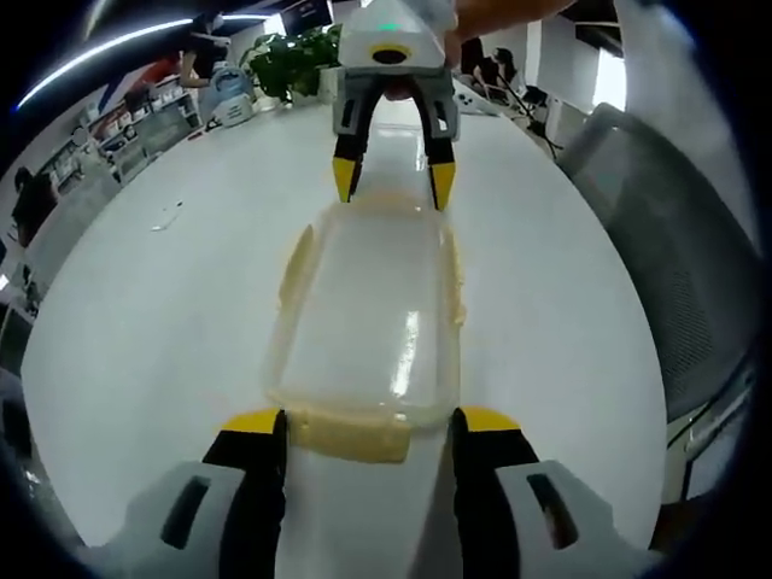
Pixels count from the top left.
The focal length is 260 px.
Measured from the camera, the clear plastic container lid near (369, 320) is 16 centimeters away.
